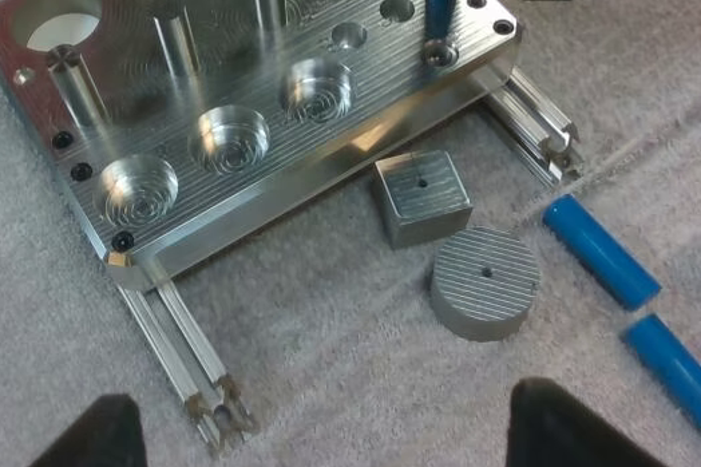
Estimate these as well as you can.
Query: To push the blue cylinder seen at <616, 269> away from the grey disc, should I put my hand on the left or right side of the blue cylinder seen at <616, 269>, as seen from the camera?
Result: left
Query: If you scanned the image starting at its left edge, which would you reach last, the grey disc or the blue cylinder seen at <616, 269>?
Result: the blue cylinder
